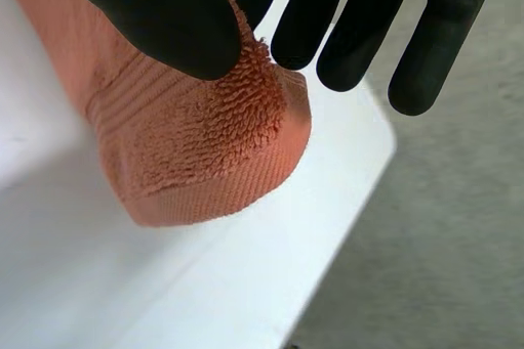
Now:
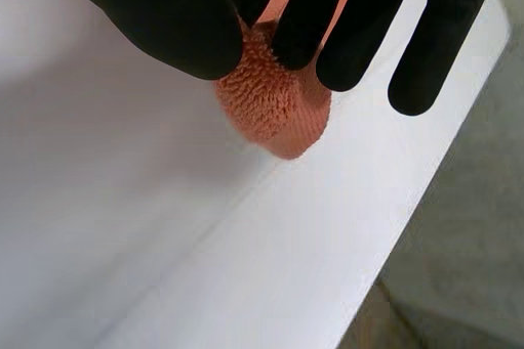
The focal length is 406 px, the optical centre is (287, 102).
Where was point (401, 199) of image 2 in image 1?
[276, 320]
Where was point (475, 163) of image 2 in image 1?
[383, 258]
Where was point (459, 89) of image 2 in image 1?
[341, 206]
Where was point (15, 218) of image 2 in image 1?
out of view
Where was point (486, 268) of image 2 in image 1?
out of view
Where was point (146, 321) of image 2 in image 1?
out of view
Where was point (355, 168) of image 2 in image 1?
[229, 297]
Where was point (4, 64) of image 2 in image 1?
out of view
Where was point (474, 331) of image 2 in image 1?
out of view
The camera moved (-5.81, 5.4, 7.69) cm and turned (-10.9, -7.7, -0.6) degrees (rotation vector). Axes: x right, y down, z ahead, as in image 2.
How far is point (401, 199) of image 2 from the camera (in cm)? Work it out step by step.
Match in image 1: (276, 320)
Lens distortion: small
Corrected for the turn = (276, 320) rotated by (10.9, 7.7, 0.6) degrees = (328, 230)
Disparity in x = 328 - 401 = -73 px
Pixels from centre = 328 - 287 = 41 px
Depth = (focal length * move right - pixels from centre * move ahead) / disparity = (406 * (-5.81) - 41 * 7.69) / (-73) = (-2358.86 - 315.29) / (-73) = -2674.15 / (-73) = 36.6 cm
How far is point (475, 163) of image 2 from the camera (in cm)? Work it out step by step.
Match in image 1: (383, 258)
Lens distortion: small
Corrected for the turn = (383, 258) rotated by (10.9, 7.7, 0.6) degrees = (435, 180)
Disparity in x = 435 - 475 = -40 px
Pixels from centre = 435 - 287 = 148 px
Depth = (focal length * move right - pixels from centre * move ahead) / disparity = (406 * (-5.81) - 148 * 7.69) / (-40) = (-2358.86 - 1138.12) / (-40) = -3496.98 / (-40) = 87.4 cm
